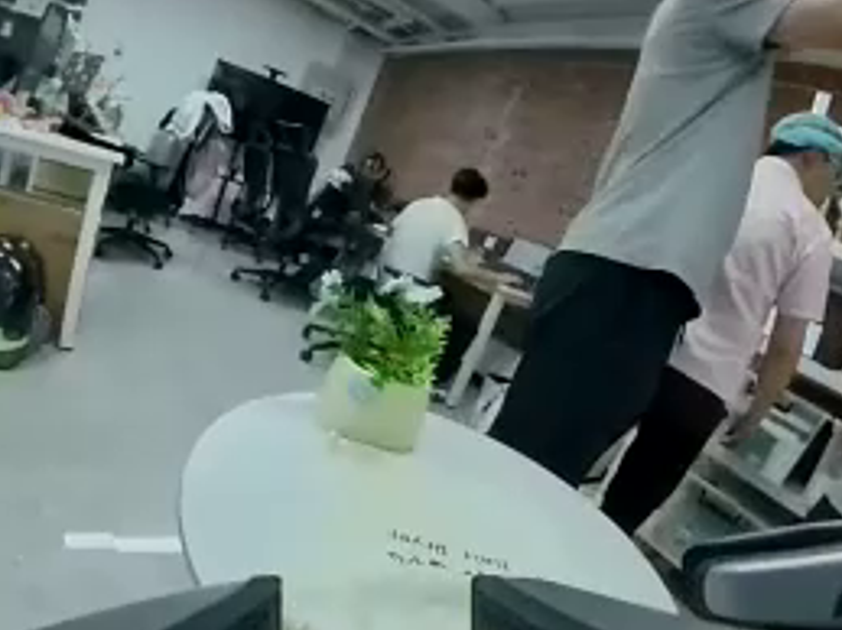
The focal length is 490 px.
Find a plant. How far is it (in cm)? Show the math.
Location: (391, 329)
Edge pixels: (325, 327), (445, 333)
Apparent size = sqrt((445 - 325)^2 + (333 - 327)^2) = 120 px
Actual size ≈ 13.6 cm
Distance = focal length * actual size / apparent size = 490 * 13.6 / 120 = 55.5 cm
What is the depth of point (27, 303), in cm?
145.5
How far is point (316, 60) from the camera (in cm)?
480.3
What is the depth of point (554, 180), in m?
3.26
